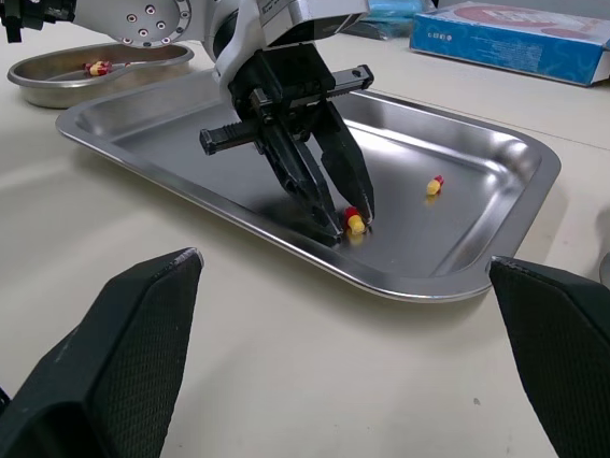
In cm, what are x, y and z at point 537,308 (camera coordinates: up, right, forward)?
(-1.6, 4.6, 8.1)

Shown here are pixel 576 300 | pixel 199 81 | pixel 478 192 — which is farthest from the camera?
pixel 199 81

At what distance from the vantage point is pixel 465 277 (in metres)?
0.172

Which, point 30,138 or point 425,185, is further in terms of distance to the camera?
point 30,138

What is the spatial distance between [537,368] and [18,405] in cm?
8.7

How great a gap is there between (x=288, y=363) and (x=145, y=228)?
0.121m

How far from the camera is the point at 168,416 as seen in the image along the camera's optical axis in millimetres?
79

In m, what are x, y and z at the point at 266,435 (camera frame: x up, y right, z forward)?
(-0.069, -0.013, 0.139)

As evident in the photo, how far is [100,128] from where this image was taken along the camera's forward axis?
317 millimetres

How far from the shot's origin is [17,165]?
11.54 inches

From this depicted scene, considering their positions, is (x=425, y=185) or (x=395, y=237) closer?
(x=395, y=237)

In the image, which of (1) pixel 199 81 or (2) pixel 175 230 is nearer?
(2) pixel 175 230

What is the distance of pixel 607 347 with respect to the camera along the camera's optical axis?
0.202 ft

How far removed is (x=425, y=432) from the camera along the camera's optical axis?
0.140m

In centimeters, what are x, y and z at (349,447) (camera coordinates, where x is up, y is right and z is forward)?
(-7.2, 1.4, 13.5)

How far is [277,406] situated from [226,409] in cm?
1.8

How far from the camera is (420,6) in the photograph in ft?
2.147

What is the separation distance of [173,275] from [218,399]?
82 millimetres

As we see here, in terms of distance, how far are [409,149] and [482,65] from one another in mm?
322

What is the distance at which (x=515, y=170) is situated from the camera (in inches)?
11.49

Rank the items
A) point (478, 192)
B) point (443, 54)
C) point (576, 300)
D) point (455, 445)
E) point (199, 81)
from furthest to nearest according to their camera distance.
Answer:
point (443, 54)
point (199, 81)
point (478, 192)
point (455, 445)
point (576, 300)

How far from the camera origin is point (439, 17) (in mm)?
566

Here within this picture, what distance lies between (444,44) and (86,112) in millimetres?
467
